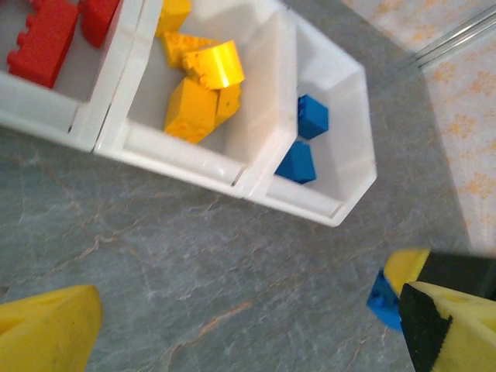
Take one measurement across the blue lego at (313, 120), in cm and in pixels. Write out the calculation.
Actual span ≈ 4.4 cm
Edge pixels: (313, 98), (313, 137)
Span in the image = 137 - 98 = 39 px
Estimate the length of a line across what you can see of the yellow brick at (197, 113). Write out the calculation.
Actual span ≈ 4.3 cm
Edge pixels: (169, 102), (215, 120)
Span in the image = √((215 - 169)² + (120 - 102)²) = 49 px
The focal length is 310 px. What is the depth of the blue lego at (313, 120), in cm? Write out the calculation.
Distance = focal length × actual span / span in the image = 310 × 4.4 / 39 = 35.0 cm
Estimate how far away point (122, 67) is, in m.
0.175
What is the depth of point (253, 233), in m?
0.289
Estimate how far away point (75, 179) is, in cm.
21.1
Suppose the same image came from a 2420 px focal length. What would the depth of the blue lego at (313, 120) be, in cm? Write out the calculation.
Distance = focal length × actual span / span in the image = 2420 × 4.4 / 39 = 273.0 cm
